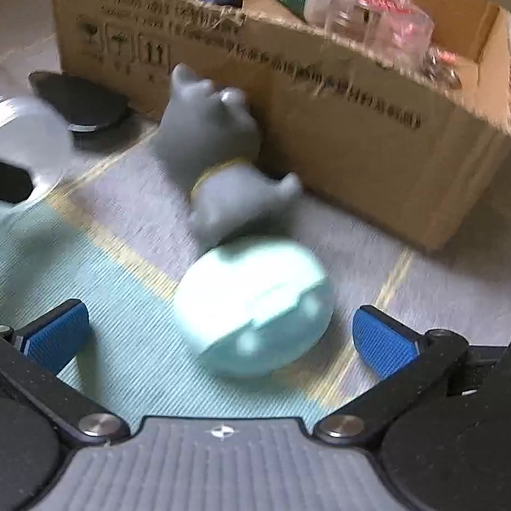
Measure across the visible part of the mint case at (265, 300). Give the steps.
Physical size ≈ 5.1 cm
Edge pixels: (181, 334), (327, 277)
Size in pixels = √((327 − 181)² + (334 − 277)²) = 157 px
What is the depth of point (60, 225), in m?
0.180
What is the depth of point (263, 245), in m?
0.143
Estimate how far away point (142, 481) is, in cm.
4.5
